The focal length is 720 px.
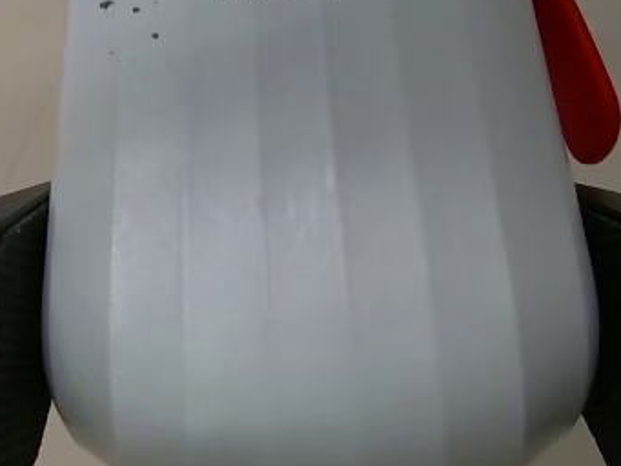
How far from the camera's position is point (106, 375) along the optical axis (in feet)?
0.234

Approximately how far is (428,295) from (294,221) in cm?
1.5

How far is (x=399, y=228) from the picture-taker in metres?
0.072

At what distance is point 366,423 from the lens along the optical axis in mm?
69

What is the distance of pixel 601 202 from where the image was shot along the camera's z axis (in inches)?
3.44

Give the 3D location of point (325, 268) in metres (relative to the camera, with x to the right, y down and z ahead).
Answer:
(0.001, 0.003, 0.072)

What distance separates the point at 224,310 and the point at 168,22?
35mm

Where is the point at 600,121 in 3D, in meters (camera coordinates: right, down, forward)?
(0.040, -0.016, 0.101)

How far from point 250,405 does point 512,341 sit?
1.00 inches

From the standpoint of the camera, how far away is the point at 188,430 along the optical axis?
6.9 cm

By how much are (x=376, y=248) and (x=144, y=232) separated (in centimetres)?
2.4

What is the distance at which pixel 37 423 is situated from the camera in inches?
3.25

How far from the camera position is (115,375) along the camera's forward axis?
2.79 inches

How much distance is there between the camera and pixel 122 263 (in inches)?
2.89

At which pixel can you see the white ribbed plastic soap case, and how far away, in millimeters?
[312, 184], 74 millimeters
